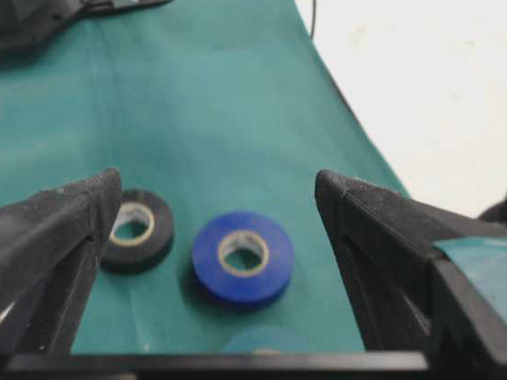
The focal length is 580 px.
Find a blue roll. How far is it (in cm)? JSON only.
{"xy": [253, 288], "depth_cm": 40.9}
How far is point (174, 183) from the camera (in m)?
0.49
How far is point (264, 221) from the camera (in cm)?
44.8
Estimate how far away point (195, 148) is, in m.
0.52
